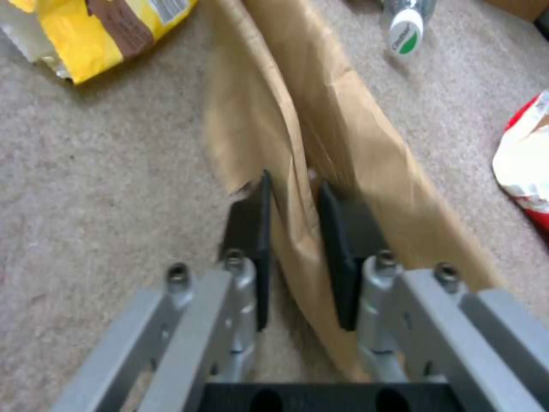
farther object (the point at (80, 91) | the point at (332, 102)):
The point at (80, 91).
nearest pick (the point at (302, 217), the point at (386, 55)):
The point at (302, 217).
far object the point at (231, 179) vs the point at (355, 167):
The point at (231, 179).
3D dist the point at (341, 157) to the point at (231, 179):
71 mm.
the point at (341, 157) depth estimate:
137 mm.
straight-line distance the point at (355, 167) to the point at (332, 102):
26 mm.
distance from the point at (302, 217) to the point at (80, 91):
162 mm.
